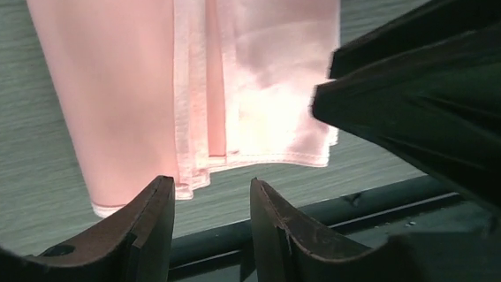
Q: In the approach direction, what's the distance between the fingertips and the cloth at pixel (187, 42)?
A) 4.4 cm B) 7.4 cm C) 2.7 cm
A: B
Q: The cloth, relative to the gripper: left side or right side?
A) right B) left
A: B
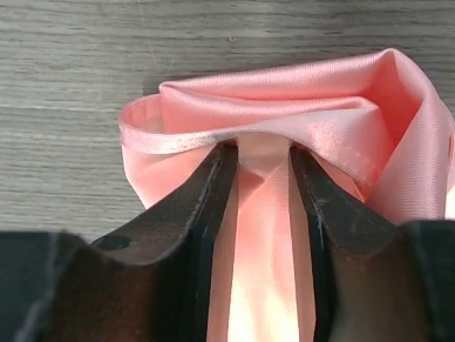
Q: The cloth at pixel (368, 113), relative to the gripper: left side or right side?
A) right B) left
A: A
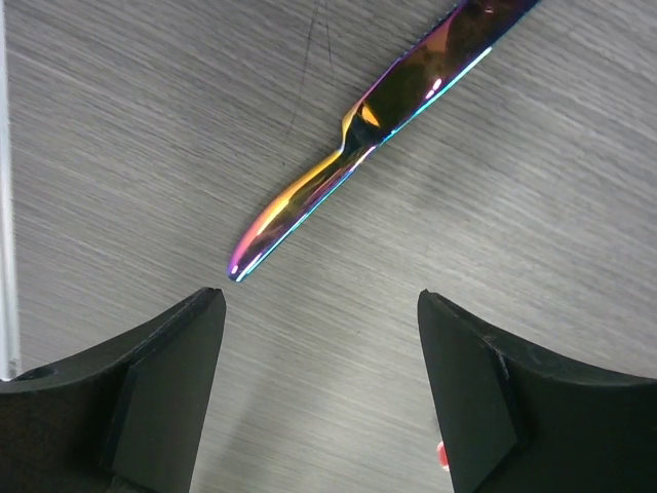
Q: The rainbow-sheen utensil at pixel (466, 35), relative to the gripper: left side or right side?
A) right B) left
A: A
